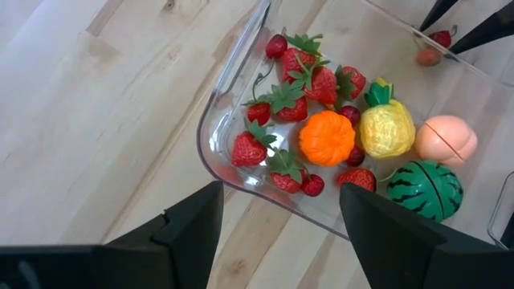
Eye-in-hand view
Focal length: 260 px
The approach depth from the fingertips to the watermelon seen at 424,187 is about 4.0 in.
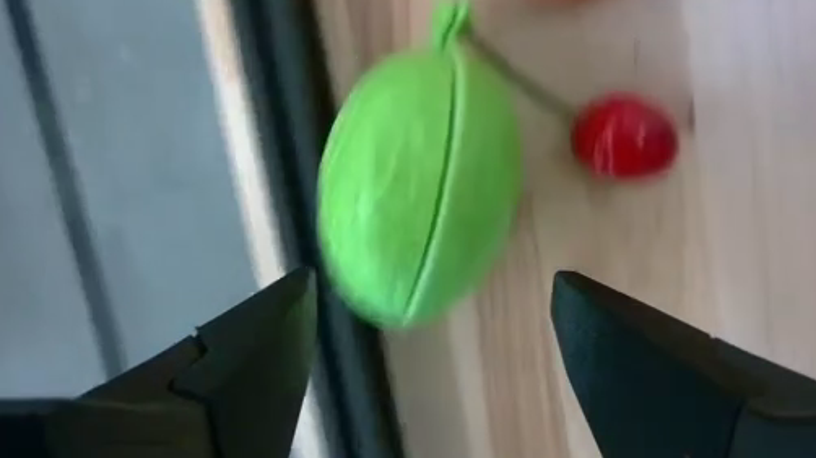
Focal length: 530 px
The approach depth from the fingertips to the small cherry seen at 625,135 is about 1.0 in.
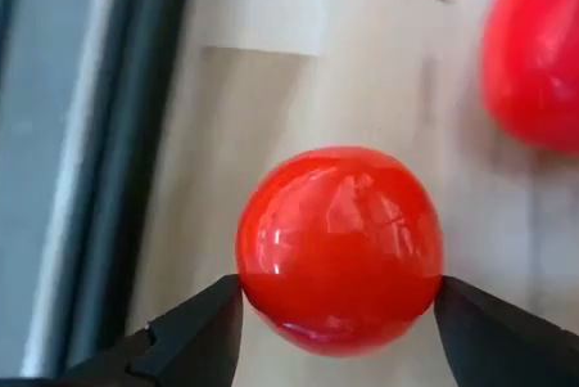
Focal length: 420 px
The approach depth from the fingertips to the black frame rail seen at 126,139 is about 1.9 in.
